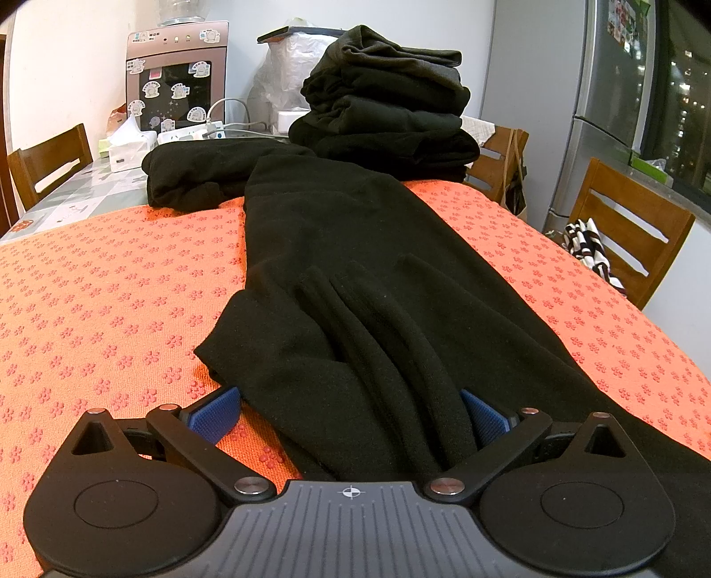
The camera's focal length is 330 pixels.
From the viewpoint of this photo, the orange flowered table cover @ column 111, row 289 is 8.3 inches away.
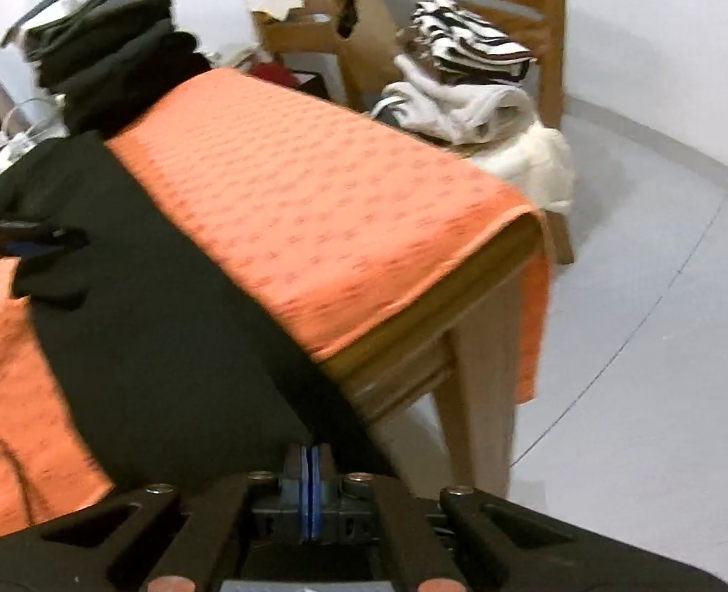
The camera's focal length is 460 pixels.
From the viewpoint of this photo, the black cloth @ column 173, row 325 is 9.2 inches away.
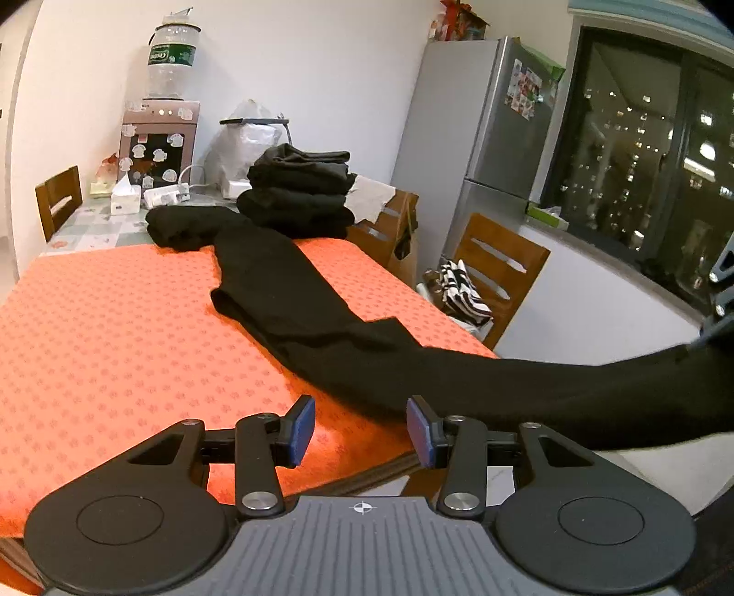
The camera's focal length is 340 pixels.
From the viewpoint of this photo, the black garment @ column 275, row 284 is 20.9 inches away.
